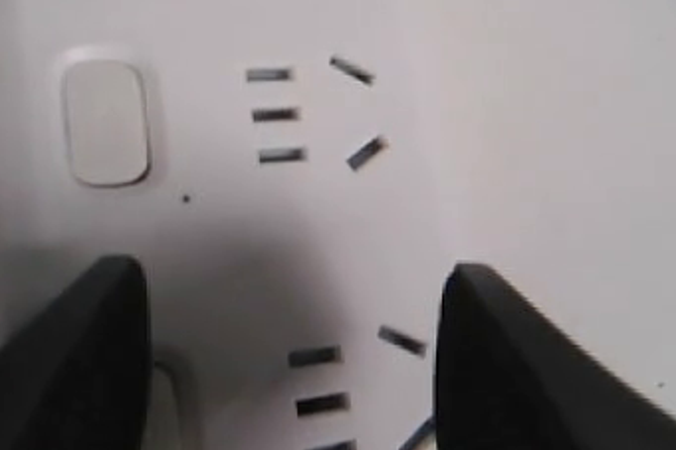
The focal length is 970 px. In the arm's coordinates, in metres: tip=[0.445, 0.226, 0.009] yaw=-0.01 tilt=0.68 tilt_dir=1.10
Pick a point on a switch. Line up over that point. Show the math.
Switch: at (167, 441)
Spot straight below the gripper: (268, 384)
Error right in the image ~ -0.014 m
Error up in the image ~ -0.007 m
Image right, in the arm's axes = (cos(yaw), sin(yaw)) = (cos(-0.01), sin(-0.01)) = (1.000, -0.010)
Image up, in the arm's axes = (-sin(yaw), cos(yaw)) = (0.010, 1.000)
Move = error right * image right + error up * image up = -0.014 * (1.000, -0.010) + (-0.007) * (0.010, 1.000) = (-0.014, -0.007) m
Goal = tip + move = (0.445, 0.226) + (-0.014, -0.007) = (0.431, 0.219) m
Distance to move = sqrt((-0.014)**2 + (-0.007)**2) = 0.016 m
Lined up already (within 0.02 m)? 0.016 < 0.02, so yes
